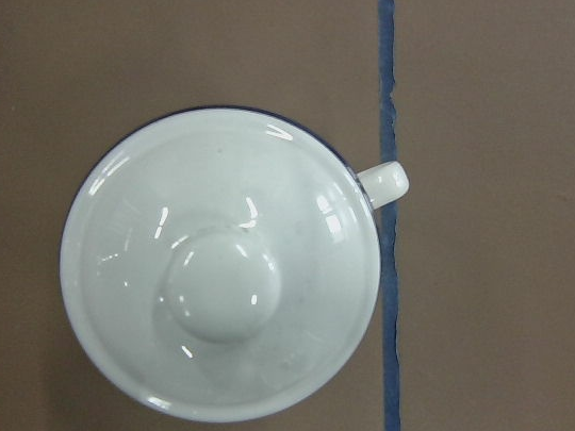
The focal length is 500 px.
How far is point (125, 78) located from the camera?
1.010 feet

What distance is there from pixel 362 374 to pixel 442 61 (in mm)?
210

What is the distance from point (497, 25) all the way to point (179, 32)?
209 mm

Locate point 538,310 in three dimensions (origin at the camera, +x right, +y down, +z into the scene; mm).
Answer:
(162, 61, 318)

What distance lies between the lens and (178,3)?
313 millimetres

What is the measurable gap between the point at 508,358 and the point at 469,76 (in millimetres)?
186

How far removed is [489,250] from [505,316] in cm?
4.3

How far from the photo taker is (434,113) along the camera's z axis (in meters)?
0.326

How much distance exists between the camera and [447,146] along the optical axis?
324 millimetres

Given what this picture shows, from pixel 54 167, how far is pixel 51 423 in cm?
15.3

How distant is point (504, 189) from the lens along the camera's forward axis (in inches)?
12.69

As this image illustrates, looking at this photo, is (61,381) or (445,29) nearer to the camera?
(61,381)

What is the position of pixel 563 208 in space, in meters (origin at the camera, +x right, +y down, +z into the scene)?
(0.181, -0.005, 0.322)

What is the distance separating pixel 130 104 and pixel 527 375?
30.5cm

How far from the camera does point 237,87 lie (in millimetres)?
318

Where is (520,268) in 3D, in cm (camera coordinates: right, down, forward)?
(15.1, 3.4, 31.9)

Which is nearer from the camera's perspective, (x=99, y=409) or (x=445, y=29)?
(x=99, y=409)

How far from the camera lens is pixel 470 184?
322mm

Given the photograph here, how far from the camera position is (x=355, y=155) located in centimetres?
32.3

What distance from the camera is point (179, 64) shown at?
0.313 meters
